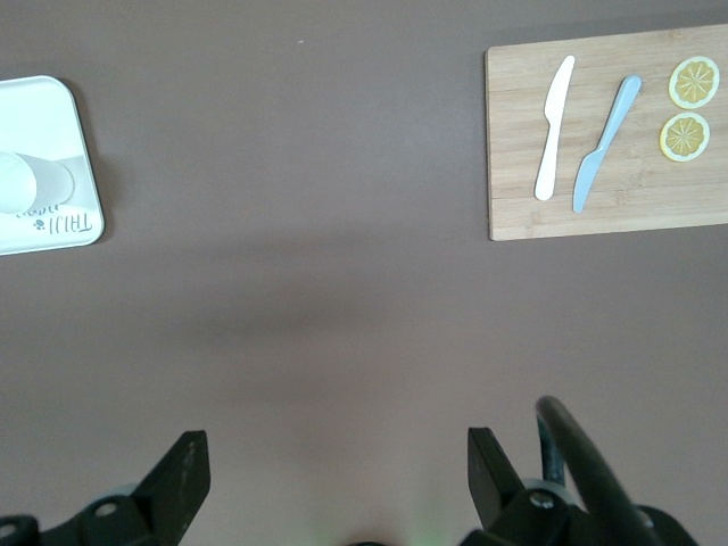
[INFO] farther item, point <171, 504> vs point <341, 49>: Point <341, 49>.
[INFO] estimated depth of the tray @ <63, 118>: 57.6 centimeters.
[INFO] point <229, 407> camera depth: 65.8 centimeters.
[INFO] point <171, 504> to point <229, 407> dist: 57.5 centimeters.
